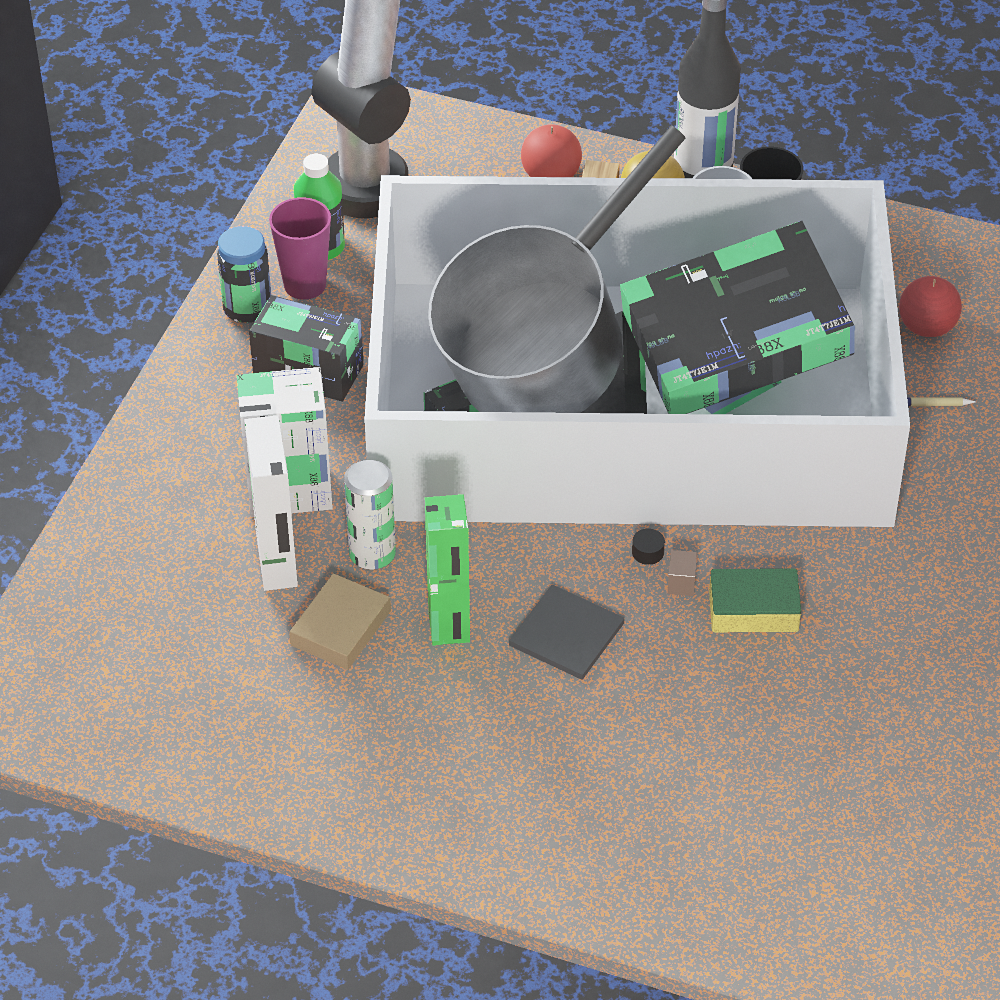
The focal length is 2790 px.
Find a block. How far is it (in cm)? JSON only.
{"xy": [682, 573], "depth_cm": 310.2}
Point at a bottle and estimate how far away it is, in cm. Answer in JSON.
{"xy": [708, 95], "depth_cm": 343.0}
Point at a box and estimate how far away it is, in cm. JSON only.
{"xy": [447, 569], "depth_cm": 298.4}
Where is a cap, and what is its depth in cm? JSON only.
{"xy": [648, 546], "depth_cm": 314.6}
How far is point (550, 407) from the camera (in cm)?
310.5
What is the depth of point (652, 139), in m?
4.981
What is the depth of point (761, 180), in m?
3.331
